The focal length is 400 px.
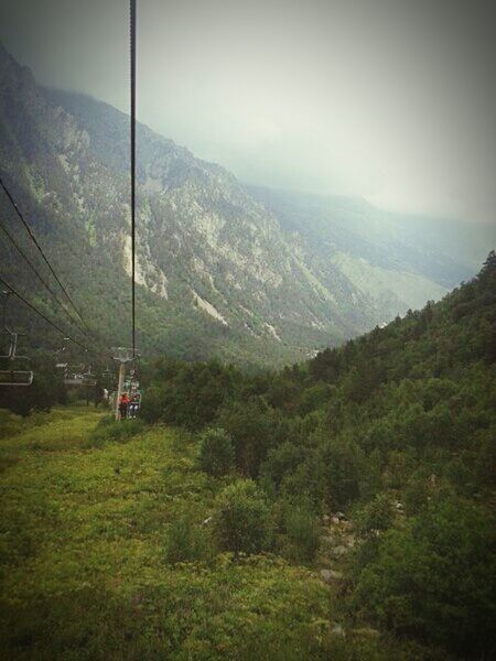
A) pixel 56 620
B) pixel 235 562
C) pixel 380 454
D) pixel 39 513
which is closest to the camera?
pixel 56 620

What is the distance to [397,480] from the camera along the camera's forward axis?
31.6 metres

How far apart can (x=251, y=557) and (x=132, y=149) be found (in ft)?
66.8

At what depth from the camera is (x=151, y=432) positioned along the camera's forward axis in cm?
4859

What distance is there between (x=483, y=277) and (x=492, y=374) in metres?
39.2

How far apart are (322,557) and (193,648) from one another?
1095 centimetres

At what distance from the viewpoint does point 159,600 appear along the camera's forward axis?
1588 centimetres

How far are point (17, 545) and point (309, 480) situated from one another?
63.7 ft

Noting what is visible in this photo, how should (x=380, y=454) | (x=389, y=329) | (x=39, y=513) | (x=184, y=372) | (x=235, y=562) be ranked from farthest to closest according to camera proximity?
(x=389, y=329)
(x=184, y=372)
(x=380, y=454)
(x=39, y=513)
(x=235, y=562)

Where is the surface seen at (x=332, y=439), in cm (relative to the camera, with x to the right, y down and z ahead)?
(840, 1082, 3991)

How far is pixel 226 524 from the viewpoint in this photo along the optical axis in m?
22.7

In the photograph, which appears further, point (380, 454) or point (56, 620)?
point (380, 454)

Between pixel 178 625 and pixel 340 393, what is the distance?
43.0 m

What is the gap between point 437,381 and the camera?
45031 mm

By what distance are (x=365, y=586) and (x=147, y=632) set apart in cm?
848

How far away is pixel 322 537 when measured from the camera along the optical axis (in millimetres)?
24484

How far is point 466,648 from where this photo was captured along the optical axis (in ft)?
42.2

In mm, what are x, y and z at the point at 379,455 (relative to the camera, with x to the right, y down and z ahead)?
(11405, 10833, 34688)

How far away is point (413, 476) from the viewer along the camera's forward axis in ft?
101

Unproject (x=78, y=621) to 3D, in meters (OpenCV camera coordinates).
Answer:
(-5.82, 10.02, 13.77)

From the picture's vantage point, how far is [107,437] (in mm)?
46406

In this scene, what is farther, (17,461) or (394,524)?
(17,461)
